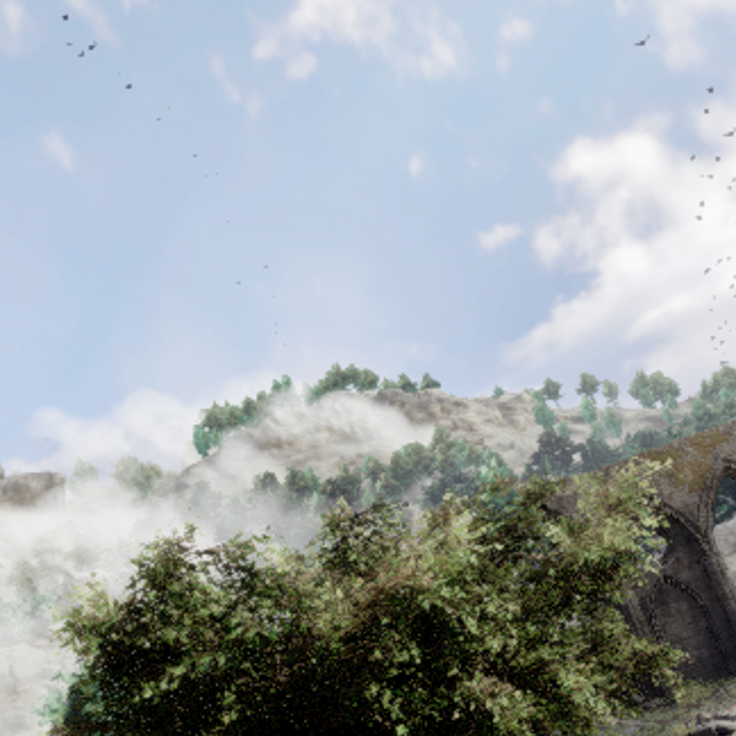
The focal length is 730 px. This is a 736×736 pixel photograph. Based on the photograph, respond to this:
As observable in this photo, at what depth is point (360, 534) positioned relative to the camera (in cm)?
1718

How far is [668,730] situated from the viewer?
2341 cm

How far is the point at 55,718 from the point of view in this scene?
45.2 meters

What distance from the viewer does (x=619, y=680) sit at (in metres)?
15.8

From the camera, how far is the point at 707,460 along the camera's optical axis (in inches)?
1237

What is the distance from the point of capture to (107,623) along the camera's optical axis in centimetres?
681

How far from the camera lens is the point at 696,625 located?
95.6 feet

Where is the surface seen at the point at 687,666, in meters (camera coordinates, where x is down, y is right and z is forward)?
(12.51, 13.02, 28.50)

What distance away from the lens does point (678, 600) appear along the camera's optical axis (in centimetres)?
2959

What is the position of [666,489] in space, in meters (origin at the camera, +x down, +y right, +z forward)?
(5.62, 12.66, 31.16)

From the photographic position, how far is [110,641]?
7655 millimetres
